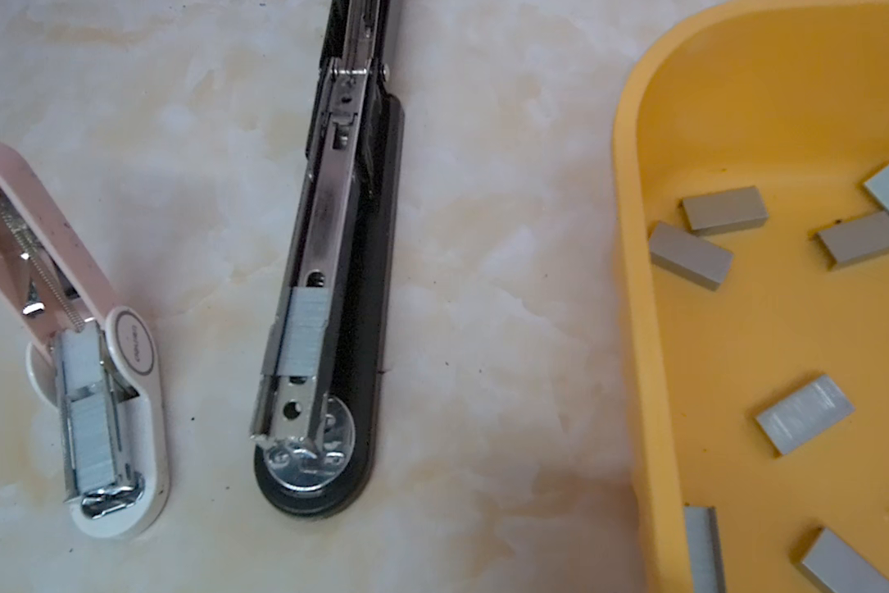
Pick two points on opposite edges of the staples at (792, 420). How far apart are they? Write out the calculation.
True size ≈ 2.7 cm
Edge pixels: (767, 437), (840, 390)
Apparent size = √((840 − 767)² + (437 − 390)²) = 87 px
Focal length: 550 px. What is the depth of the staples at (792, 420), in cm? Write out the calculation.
Depth = focal length × true size ÷ apparent size = 550 × 2.7 ÷ 87 = 17.1 cm
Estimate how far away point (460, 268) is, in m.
0.199
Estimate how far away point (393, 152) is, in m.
0.214
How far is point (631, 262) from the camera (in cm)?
12.3
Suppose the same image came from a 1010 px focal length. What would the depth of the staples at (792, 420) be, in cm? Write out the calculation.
Depth = focal length × true size ÷ apparent size = 1010 × 2.7 ÷ 87 = 31.3 cm
